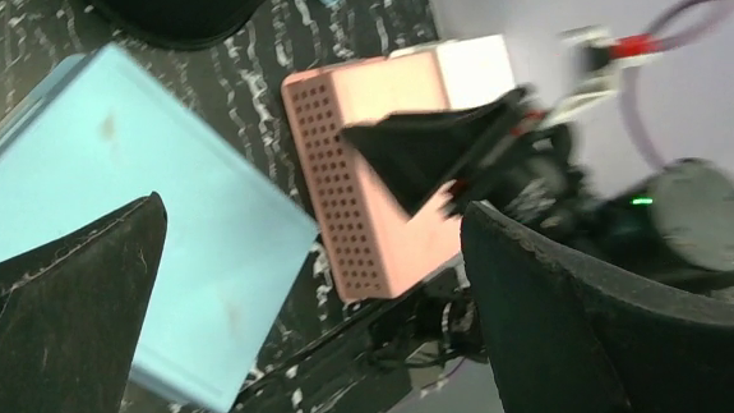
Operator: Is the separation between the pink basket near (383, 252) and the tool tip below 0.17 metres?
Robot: no
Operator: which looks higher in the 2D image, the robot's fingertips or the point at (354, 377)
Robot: the robot's fingertips
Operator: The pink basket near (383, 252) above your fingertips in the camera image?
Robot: no
